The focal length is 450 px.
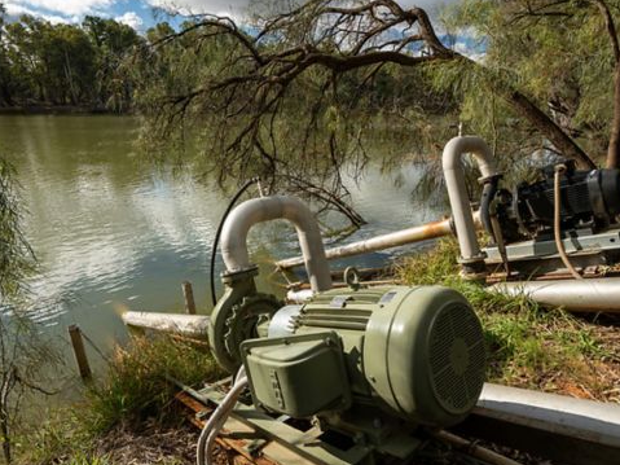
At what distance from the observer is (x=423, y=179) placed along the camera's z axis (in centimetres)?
756

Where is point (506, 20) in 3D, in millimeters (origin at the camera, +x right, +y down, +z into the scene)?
(2337, -2521, 5343)

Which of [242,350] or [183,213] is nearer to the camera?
[242,350]

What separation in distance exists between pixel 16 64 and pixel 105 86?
36652mm

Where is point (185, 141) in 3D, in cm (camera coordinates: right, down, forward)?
(-170, -124, 624)

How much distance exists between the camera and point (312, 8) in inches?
230

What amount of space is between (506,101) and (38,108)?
34.3 metres

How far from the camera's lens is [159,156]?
5971 millimetres

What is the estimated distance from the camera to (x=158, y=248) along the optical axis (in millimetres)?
8312

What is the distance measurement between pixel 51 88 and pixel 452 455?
4347 cm

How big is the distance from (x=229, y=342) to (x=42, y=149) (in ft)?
62.5

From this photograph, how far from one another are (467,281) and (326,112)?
12.3 feet

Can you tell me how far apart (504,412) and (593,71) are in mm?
4869

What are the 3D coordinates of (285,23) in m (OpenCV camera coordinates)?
(-0.31, -2.68, 5.83)

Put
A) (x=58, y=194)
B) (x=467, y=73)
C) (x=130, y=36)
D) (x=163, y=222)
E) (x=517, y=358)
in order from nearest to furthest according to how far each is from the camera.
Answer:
(x=517, y=358)
(x=467, y=73)
(x=130, y=36)
(x=163, y=222)
(x=58, y=194)

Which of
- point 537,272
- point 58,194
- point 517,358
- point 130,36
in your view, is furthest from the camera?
point 58,194

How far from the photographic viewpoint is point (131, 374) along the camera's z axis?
295cm

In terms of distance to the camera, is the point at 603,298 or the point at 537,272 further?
the point at 537,272

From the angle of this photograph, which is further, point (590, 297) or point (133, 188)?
point (133, 188)

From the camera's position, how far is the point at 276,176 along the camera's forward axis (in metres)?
6.73

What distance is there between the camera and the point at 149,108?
5743 millimetres

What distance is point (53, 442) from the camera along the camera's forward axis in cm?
278

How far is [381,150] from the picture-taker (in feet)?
24.7
